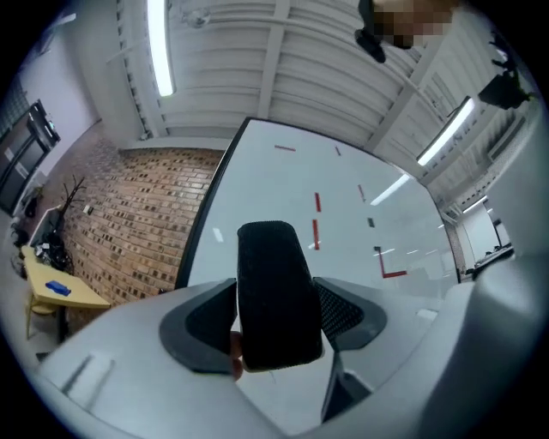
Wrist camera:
Question: Which of the spot at pixel (271, 124) and the spot at pixel (180, 240) is at the greater distance from the camera?
Answer: the spot at pixel (180, 240)

Question: Range to the spot at pixel (375, 197)? No need to be exact.
Answer: 13in

Question: Quick check: how far is the spot at pixel (238, 113) from the spot at pixel (225, 219)? No need to be exact.
Answer: 69in

